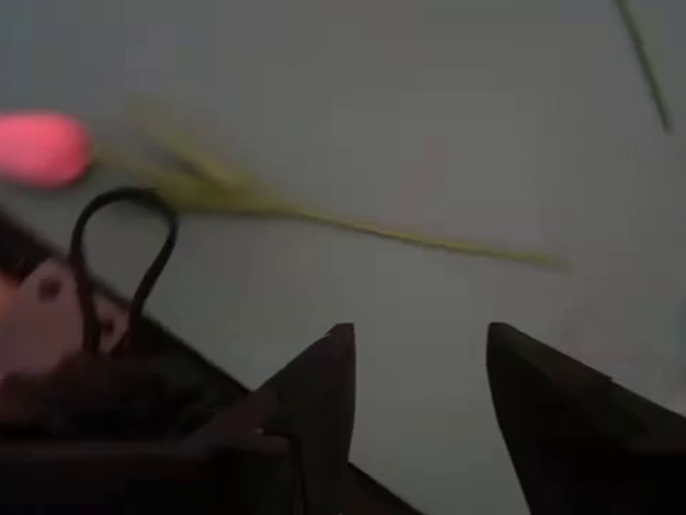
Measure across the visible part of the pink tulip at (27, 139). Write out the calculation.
Actual span ≈ 3.6 cm
Edge pixels: (27, 110), (27, 185)
Span in the image = 185 - 110 = 75 px
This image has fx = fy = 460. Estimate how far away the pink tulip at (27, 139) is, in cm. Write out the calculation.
Distance = focal length * actual span / span in the image = 460 * 3.6 / 75 = 22.1 cm
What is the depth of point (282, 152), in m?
0.27
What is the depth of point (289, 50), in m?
0.27
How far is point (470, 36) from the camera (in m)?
0.29
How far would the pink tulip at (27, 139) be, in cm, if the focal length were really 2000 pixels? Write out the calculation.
Distance = focal length * actual span / span in the image = 2000 * 3.6 / 75 = 96.0 cm
